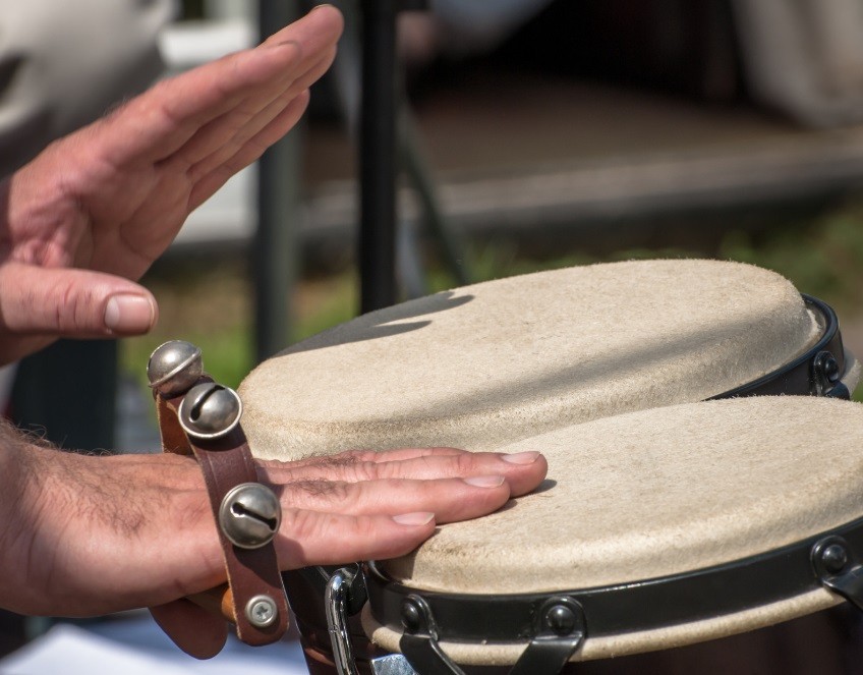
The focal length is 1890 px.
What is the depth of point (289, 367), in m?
0.71
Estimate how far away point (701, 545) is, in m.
0.55
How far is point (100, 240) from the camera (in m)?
0.81
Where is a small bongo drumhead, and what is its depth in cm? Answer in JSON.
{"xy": [525, 356], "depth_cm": 67.3}
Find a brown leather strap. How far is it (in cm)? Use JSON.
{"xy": [219, 482], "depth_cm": 58.4}
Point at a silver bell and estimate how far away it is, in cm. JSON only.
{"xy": [250, 515], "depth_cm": 57.5}
